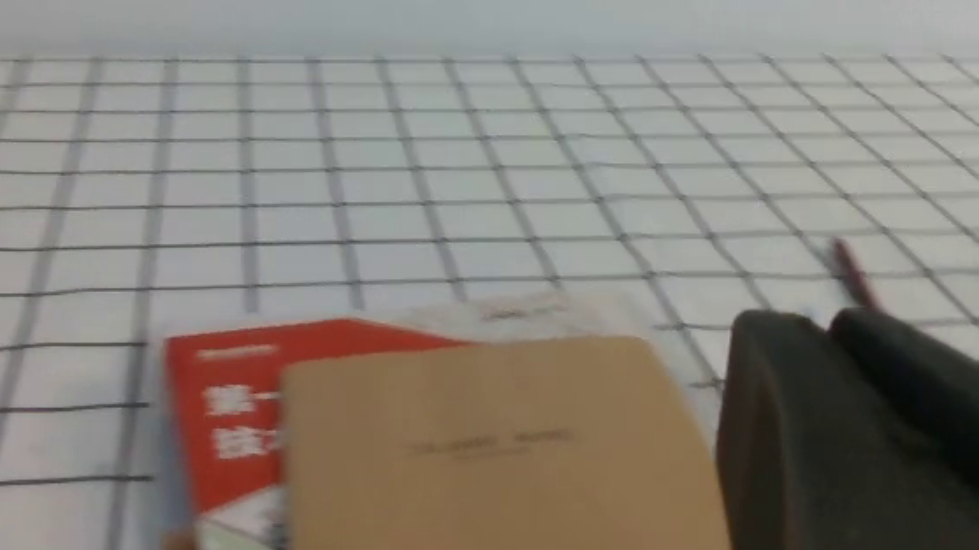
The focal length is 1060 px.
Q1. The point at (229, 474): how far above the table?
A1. 2.4 cm

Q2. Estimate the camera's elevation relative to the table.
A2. 28.6 cm

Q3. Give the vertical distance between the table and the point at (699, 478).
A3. 3.7 cm

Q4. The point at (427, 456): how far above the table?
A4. 3.4 cm

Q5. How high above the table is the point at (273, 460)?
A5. 2.5 cm

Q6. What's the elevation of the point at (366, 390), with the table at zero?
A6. 3.2 cm

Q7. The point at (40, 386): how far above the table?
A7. 0.0 cm

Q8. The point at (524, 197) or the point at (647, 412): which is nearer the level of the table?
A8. The point at (524, 197)

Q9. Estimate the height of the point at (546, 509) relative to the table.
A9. 3.6 cm

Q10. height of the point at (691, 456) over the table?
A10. 3.7 cm

